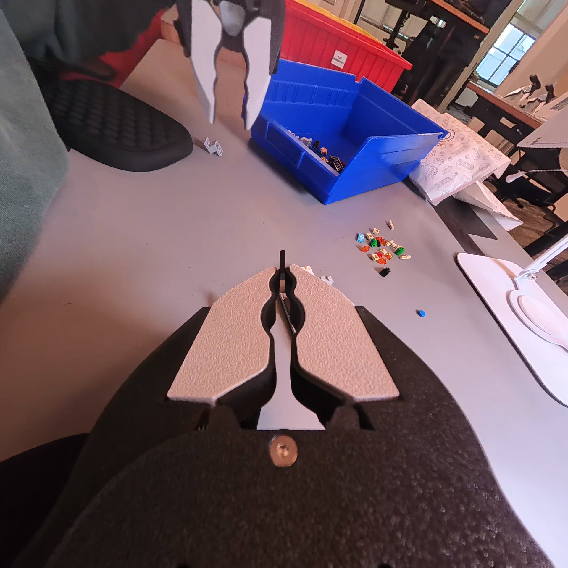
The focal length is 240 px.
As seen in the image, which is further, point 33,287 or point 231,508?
point 33,287

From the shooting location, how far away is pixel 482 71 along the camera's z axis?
432.2 centimetres

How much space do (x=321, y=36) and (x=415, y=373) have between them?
92.0 cm

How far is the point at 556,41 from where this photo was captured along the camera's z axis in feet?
10.38

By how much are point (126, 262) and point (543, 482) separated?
393mm

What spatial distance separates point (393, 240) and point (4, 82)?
0.40 metres

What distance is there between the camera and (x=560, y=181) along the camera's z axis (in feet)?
6.11

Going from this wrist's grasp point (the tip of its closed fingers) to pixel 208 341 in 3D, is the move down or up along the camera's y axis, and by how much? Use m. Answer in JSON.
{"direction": "down", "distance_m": 0.027}

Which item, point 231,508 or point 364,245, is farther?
point 364,245

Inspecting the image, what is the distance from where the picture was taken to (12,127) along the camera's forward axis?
153 mm

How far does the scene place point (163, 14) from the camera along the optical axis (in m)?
0.55

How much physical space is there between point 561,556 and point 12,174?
45.4 centimetres

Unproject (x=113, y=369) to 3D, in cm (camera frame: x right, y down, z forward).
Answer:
(-10.9, 5.5, 15.2)

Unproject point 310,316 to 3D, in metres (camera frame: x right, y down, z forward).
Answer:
(0.010, 0.012, 0.091)

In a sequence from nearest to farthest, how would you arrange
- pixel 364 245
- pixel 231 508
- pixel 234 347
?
pixel 231 508, pixel 234 347, pixel 364 245

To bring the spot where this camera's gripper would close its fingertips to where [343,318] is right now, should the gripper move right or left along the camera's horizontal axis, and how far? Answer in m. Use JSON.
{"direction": "right", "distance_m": 0.023}

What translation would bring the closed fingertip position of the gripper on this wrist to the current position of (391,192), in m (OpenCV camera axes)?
(0.202, -0.162, 0.301)

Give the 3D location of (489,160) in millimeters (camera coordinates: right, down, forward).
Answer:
(367, -221, 425)

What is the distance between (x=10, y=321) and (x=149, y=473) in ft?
0.59

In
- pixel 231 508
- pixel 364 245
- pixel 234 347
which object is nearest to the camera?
pixel 231 508

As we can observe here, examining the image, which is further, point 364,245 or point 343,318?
point 364,245

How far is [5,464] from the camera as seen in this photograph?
0.11 meters

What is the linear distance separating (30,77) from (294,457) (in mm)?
292

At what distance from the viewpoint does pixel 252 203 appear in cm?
29.7

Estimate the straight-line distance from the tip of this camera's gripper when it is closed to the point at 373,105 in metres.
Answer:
0.53

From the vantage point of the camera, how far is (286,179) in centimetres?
35.7

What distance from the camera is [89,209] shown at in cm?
21.7
